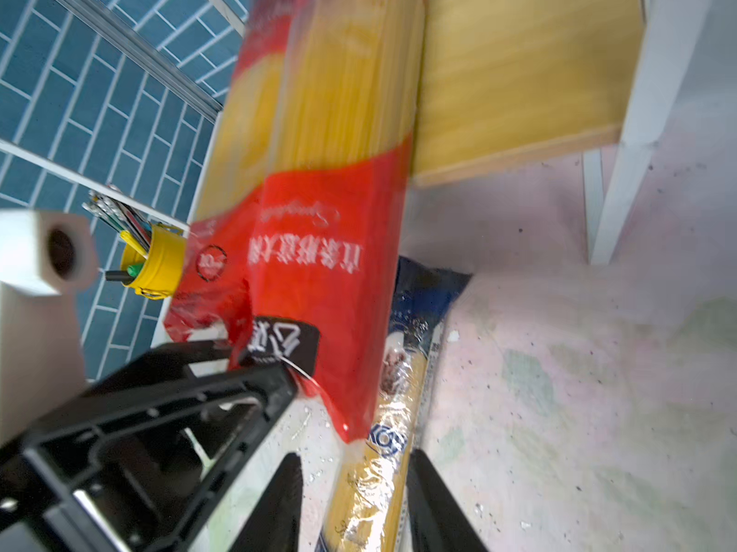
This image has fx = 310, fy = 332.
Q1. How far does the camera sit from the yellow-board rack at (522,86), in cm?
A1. 15.4

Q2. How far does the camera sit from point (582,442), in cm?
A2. 23.0

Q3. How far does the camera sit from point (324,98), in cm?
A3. 16.3

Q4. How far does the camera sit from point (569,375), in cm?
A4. 24.5

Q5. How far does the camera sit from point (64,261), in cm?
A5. 11.2

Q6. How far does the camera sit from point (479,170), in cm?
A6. 15.9

